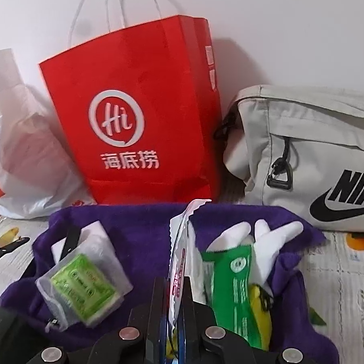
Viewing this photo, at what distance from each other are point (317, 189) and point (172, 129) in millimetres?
194

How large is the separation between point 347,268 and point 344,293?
0.04m

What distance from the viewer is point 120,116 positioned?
31.9cm

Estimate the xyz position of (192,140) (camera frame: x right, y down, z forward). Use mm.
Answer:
(14, -53, 313)

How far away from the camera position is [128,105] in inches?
12.10

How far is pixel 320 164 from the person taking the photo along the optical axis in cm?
26.1

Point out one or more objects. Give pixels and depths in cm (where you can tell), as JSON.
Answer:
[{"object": "white sachet", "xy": [180, 236]}, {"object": "purple towel", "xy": [143, 228], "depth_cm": 34.8}]

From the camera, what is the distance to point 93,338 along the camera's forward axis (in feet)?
0.70

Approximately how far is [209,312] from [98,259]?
22.8cm

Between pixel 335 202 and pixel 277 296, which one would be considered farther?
pixel 335 202

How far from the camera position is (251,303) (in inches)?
7.46

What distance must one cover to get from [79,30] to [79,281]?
0.43 metres

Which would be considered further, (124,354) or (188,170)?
(188,170)

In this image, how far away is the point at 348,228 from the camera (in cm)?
27.5

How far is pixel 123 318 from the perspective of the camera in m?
0.23

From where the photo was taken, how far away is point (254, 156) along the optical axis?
1.037ft

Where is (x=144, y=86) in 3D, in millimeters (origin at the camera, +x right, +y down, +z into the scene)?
(-44, -119, 288)

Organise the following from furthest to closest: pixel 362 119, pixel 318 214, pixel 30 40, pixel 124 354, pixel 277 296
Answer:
1. pixel 30 40
2. pixel 318 214
3. pixel 362 119
4. pixel 277 296
5. pixel 124 354
